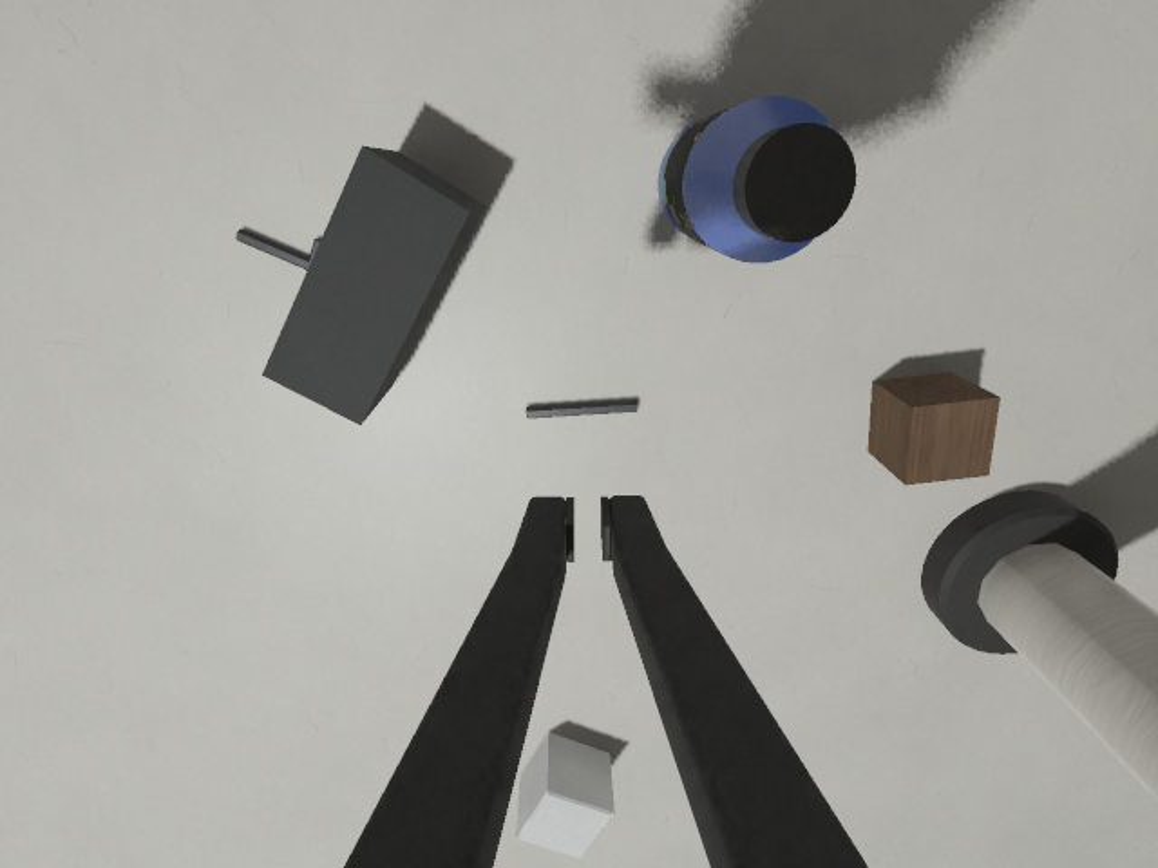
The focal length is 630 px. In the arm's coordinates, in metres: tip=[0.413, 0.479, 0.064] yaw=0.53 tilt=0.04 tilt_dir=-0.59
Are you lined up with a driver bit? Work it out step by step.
Driver bit: pixel (581, 409)
Where the gripper would land: (575, 350)
Error right in the image ≈ 0.002 m
Error up in the image ≈ -0.026 m
Image right, in the arm's axes = (cos(yaw), sin(yaw)) = (cos(0.53), sin(0.53)) = (0.863, 0.506)
Image up, in the arm's axes = (-sin(yaw), cos(yaw)) = (-0.506, 0.863)
Move = error right * image right + error up * image up = 0.002 * (0.863, 0.506) + (-0.026) * (-0.506, 0.863) = (0.015, -0.021) m
New position = tip + move = (0.413, 0.479) + (0.015, -0.021) = (0.428, 0.458) m
Distance to move = sqrt(0.015^2 + (-0.021)^2) = 0.026 m
Lined up (within 0.02 m)? 0.026 >= 0.02, so no
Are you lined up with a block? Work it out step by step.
Block: pixel (371, 283)
Where the gripper would land: (575, 350)
Error right in the image ≈ -0.073 m
Error up in the image ≈ 0.040 m
Image right, in the arm's axes = (cos(yaw), sin(yaw)) = (cos(0.53), sin(0.53)) = (0.863, 0.506)
Image up, in the arm's axes = (-sin(yaw), cos(yaw)) = (-0.506, 0.863)
Move = error right * image right + error up * image up = -0.073 * (0.863, 0.506) + 0.040 * (-0.506, 0.863) = (-0.083, -0.002) m
New position = tip + move = (0.413, 0.479) + (-0.083, -0.002) = (0.330, 0.477) m
Distance to move = sqrt((-0.083)^2 + (-0.002)^2) = 0.083 m
Lined up (within 0.02 m)? 0.083 >= 0.02, so no
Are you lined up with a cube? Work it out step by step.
Cube: pixel (932, 427)
Where the gripper would land: (575, 350)
Error right in the image ≈ 0.149 m
Error up in the image ≈ -0.026 m
Image right, in the arm's axes = (cos(yaw), sin(yaw)) = (cos(0.53), sin(0.53)) = (0.863, 0.506)
Image up, in the arm's axes = (-sin(yaw), cos(yaw)) = (-0.506, 0.863)
Move = error right * image right + error up * image up = 0.149 * (0.863, 0.506) + (-0.026) * (-0.506, 0.863) = (0.142, 0.053) m
New position = tip + move = (0.413, 0.479) + (0.142, 0.053) = (0.555, 0.532) m
Distance to move = sqrt(0.142^2 + 0.053^2) = 0.152 m
Lined up (within 0.02 m)? 0.152 >= 0.02, so no
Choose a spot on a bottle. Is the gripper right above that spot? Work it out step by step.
Bottle: pixel (757, 179)
Where the gripper would land: (575, 350)
Error right in the image ≈ 0.048 m
Error up in the image ≈ 0.073 m
Image right, in the arm's axes = (cos(yaw), sin(yaw)) = (cos(0.53), sin(0.53)) = (0.863, 0.506)
Image up, in the arm's axes = (-sin(yaw), cos(yaw)) = (-0.506, 0.863)
Move = error right * image right + error up * image up = 0.048 * (0.863, 0.506) + 0.073 * (-0.506, 0.863) = (0.004, 0.087) m
New position = tip + move = (0.413, 0.479) + (0.004, 0.087) = (0.417, 0.566) m
Distance to move = sqrt(0.004^2 + 0.087^2) = 0.087 m
Lined up (within 0.02 m)? 0.087 >= 0.02, so no
